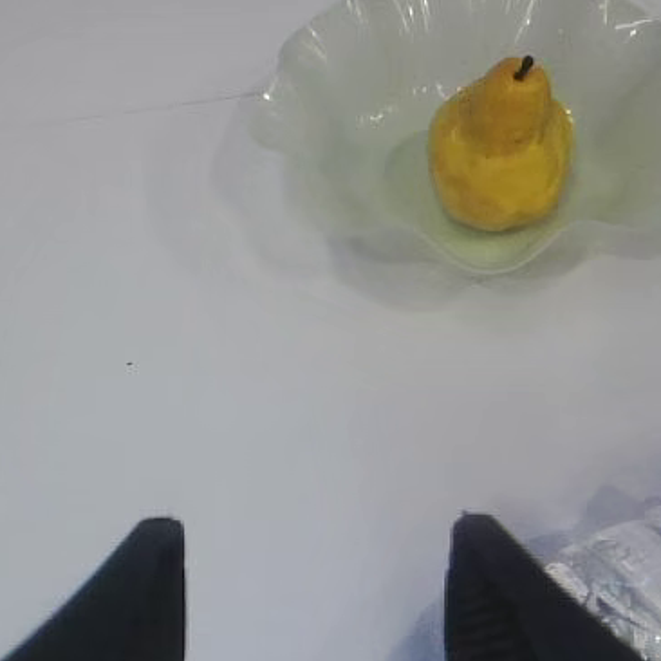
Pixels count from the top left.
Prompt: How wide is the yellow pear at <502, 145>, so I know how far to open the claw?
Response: 6.7 centimetres

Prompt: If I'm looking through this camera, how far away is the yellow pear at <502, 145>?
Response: 39.8 centimetres

